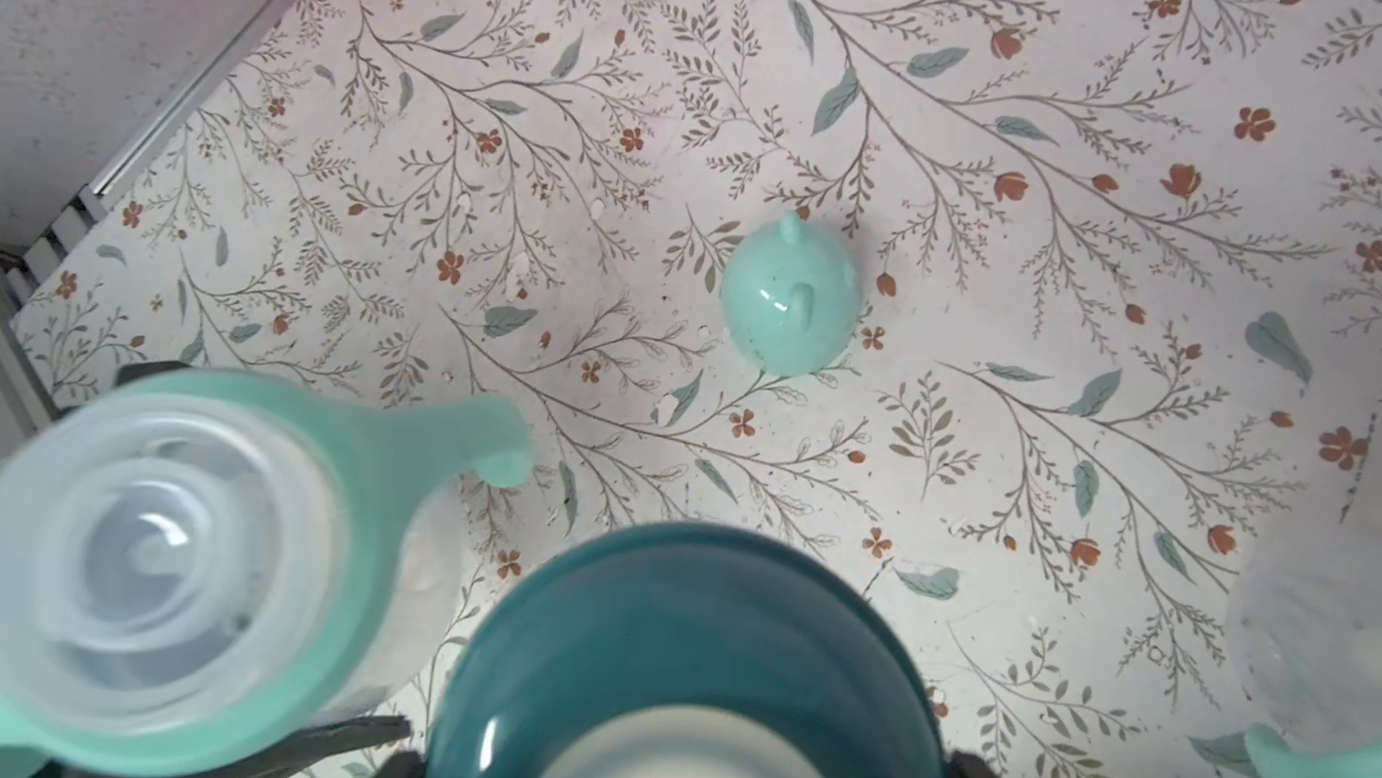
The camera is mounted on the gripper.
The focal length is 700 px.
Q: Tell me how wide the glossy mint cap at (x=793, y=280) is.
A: approx. 6.5 centimeters
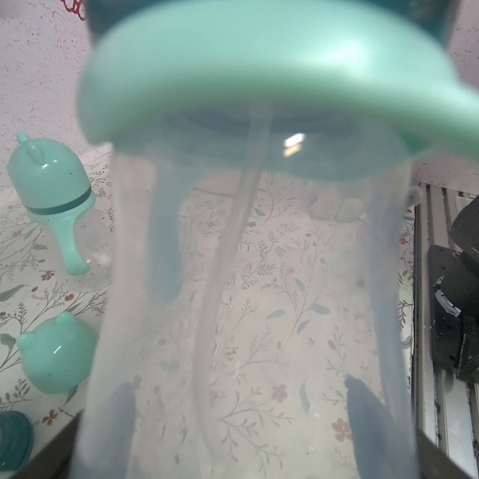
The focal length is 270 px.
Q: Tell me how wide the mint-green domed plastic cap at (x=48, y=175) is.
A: approx. 6.9 centimeters
